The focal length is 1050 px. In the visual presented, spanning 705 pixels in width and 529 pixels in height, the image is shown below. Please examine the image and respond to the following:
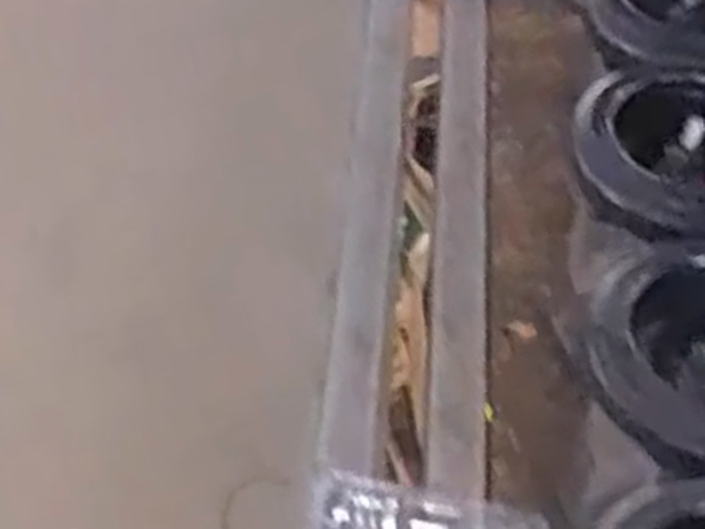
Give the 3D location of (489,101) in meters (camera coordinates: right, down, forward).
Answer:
(0.106, -0.131, 0.864)

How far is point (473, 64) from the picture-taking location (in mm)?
905

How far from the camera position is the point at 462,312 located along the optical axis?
2.353 feet

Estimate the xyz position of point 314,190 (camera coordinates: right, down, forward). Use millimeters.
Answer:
(-72, -131, 1873)

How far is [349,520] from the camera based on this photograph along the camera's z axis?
24.92 inches

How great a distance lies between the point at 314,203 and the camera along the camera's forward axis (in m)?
1.877

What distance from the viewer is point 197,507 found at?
1763 millimetres

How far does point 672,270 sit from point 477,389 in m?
0.186

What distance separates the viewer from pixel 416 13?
1.904 m

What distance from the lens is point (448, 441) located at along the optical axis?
0.678m

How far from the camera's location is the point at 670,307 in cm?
54.1

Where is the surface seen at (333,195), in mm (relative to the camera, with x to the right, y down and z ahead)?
(-38, -120, 1841)

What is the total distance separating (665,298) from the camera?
54.0cm

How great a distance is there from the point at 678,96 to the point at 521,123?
233 millimetres

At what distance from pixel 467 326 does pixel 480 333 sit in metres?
0.011
